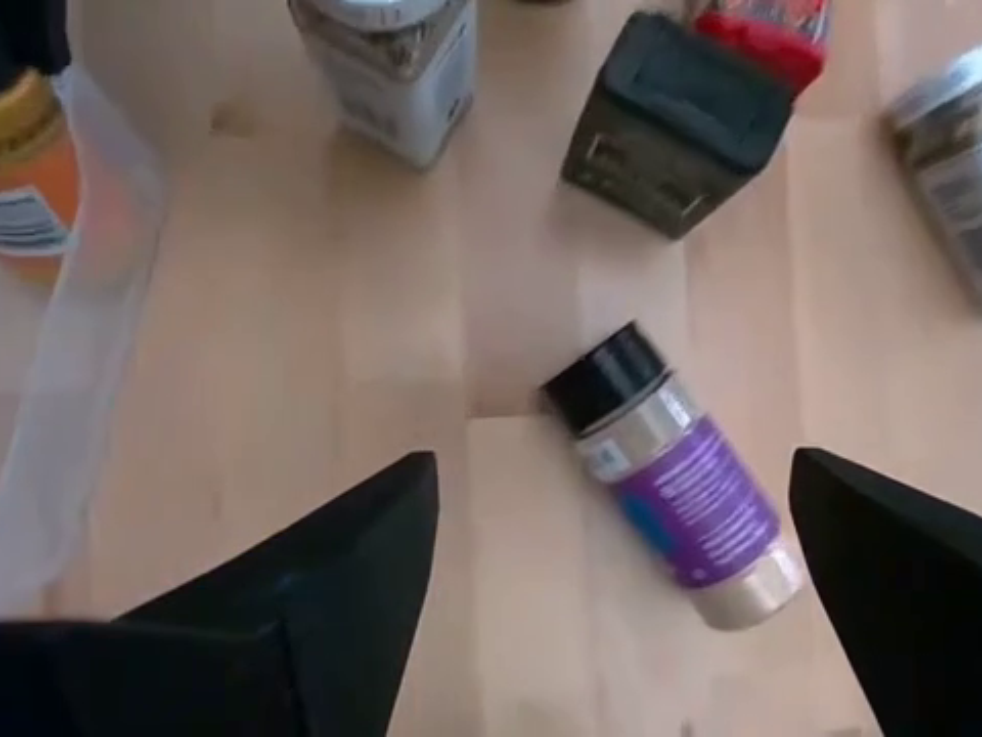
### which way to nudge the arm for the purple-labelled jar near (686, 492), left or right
It's right for the purple-labelled jar near (686, 492).

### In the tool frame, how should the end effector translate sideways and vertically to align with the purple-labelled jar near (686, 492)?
It's 3.6 centimeters right and 6.4 centimeters down in the gripper's frame.

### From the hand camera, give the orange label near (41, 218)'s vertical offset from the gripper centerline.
Estimate: 2.9 centimeters up.

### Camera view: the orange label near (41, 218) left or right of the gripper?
Going by the photo, left.

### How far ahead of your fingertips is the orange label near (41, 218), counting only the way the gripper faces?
Looks like 10.1 centimeters.

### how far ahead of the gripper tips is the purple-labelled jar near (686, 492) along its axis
10.2 centimeters from the fingertips.

